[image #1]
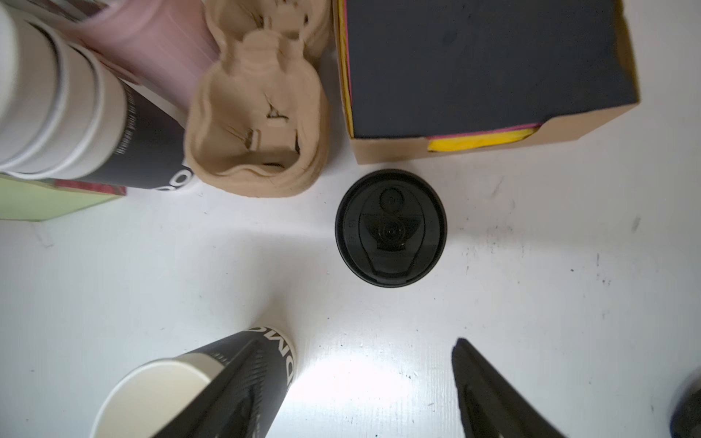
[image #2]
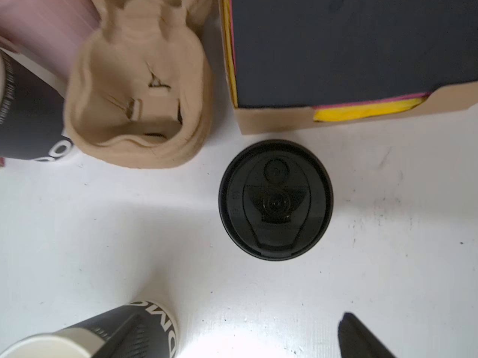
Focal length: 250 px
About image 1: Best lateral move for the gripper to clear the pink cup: right.
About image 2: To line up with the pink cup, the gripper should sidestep left.
